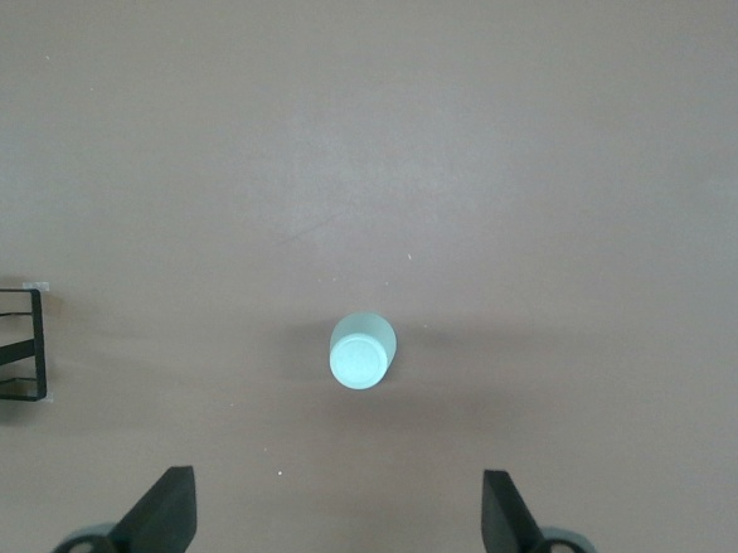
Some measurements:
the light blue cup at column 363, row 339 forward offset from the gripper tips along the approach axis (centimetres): 31.1
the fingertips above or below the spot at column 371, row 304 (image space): below
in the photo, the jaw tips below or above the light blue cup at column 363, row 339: below
